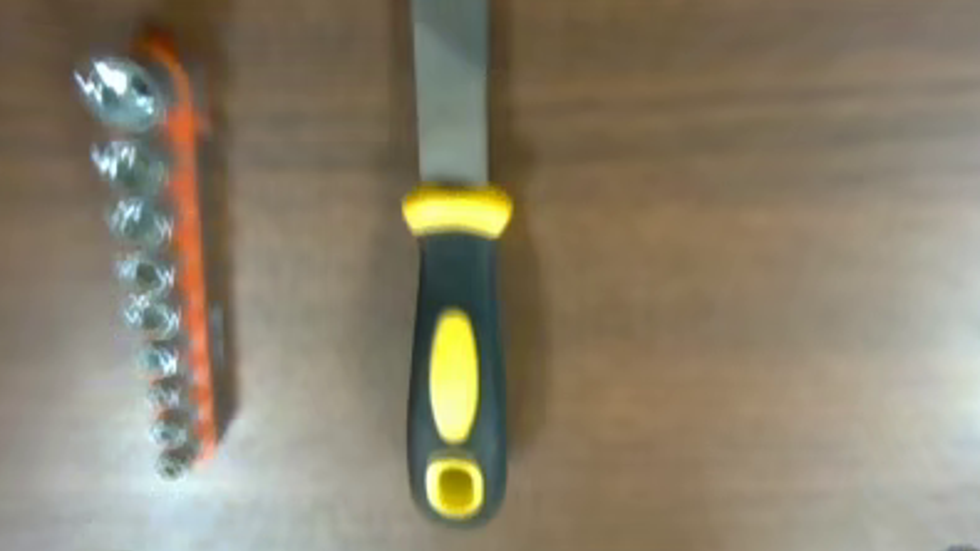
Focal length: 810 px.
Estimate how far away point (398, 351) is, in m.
0.225
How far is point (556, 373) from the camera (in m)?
0.228
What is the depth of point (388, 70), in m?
0.185
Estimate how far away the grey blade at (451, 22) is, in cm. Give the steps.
True size ~ 1.6 cm
Opposite edges: (414, 24), (488, 22)
Size in pixels = sqrt((488 - 414)**2 + (24 - 22)**2) = 74 px
Distance from the camera = focal length * true size / size in pixels = 810 * 1.6 / 74 = 17.5 cm
